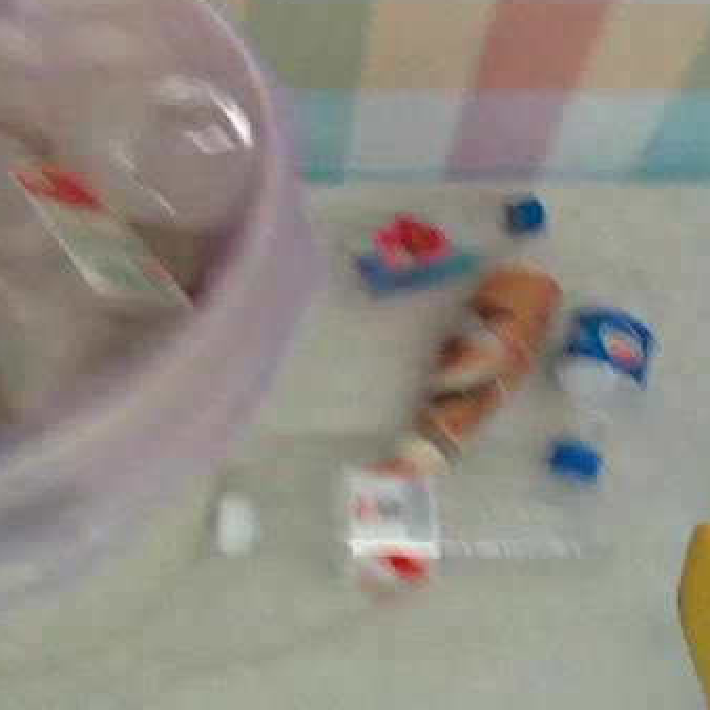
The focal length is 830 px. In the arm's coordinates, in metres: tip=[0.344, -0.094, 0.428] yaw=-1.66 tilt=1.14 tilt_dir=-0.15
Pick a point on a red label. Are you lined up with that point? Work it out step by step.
Red label: at (391, 519)
Going straight down, the gripper lands: below the picture
Offset right in the picture ≈ 0.083 m
Offset up in the picture ≈ 0.142 m
Picture right, in the arm's axes = (cos(yaw), sin(yaw)) = (cos(-1.66), sin(-1.66)) = (-0.089, -0.996)
Picture up, in the arm's axes = (-sin(yaw), cos(yaw)) = (0.996, -0.089)
Move = offset right × picture right + offset up × picture up = 0.083 × (-0.089, -0.996) + 0.142 × (0.996, -0.089) = (0.134, -0.095) m
Goal = tip + move = (0.344, -0.094) + (0.134, -0.095) = (0.478, -0.189) m
Length of the move = √(0.134² + (-0.095)²) = 0.164 m
Lined up (within 0.02 m)? 0.164 ≥ 0.02, so no
